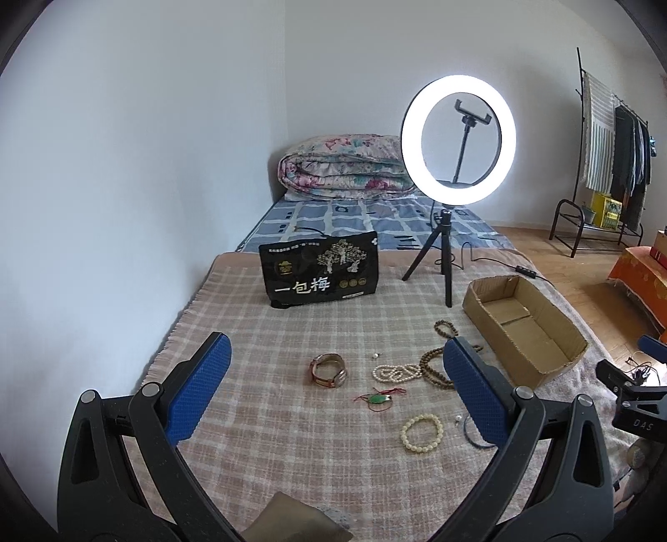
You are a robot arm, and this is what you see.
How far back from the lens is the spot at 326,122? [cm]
Around 151.4 cm.
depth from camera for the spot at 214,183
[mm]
The depth is 664 mm.
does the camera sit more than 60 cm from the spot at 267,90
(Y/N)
Y
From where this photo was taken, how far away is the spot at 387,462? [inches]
The camera is 9.6 in from the spot at 387,462.
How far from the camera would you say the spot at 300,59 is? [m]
Around 1.290 m.
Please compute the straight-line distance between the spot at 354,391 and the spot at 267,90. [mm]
I get 1326 mm.
